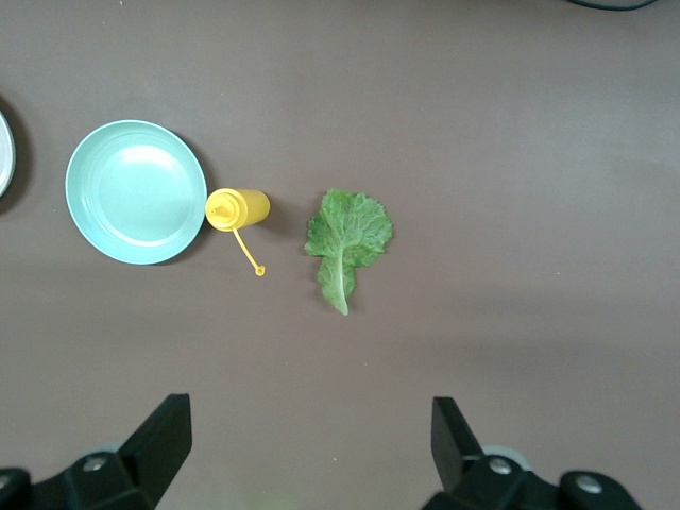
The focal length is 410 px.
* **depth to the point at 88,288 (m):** 0.618
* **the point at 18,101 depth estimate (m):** 0.573
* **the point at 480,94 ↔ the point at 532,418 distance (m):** 0.496
